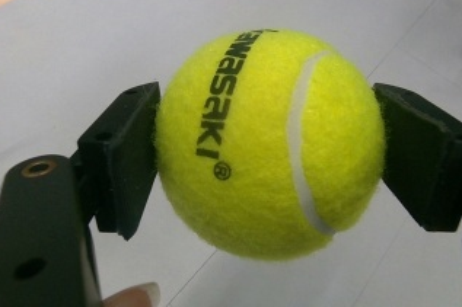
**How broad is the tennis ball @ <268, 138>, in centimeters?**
6.6 cm

